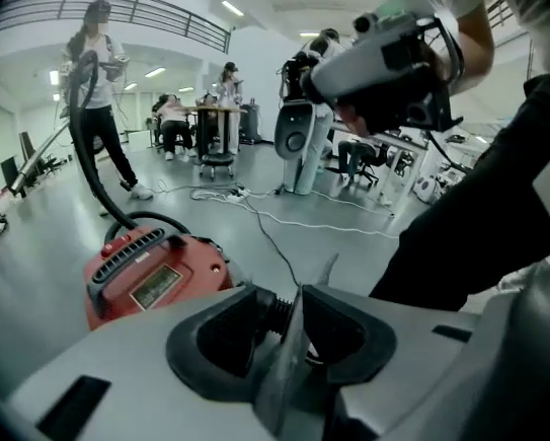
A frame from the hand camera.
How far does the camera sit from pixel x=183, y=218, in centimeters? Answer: 96.9
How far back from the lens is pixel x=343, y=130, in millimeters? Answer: 1278
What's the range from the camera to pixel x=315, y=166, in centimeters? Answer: 136.9
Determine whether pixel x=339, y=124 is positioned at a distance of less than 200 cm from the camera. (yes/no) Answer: yes
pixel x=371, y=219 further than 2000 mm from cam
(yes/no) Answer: no
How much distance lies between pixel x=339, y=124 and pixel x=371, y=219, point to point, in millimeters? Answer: 962
